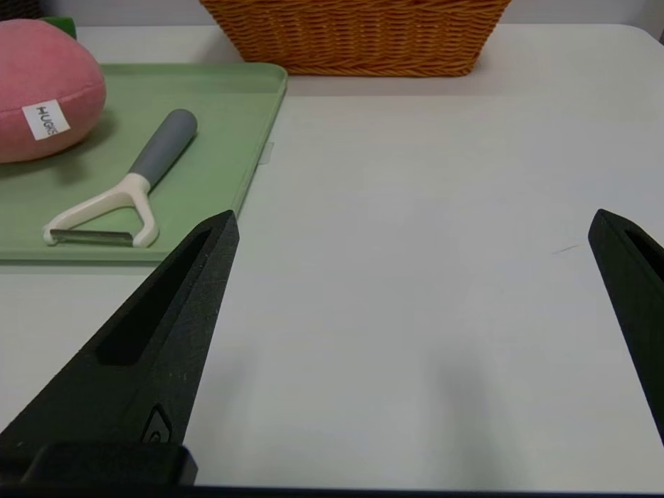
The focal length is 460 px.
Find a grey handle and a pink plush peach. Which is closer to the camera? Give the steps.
Grey handle: at (165, 149), depth ≈ 32.4 cm
Pink plush peach: at (3, 89), depth ≈ 28.6 cm
Compare the depths: 28.6 < 32.4
Answer: pink plush peach
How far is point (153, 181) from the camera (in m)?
0.308
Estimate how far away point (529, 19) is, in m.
0.565
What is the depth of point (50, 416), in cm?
6.2
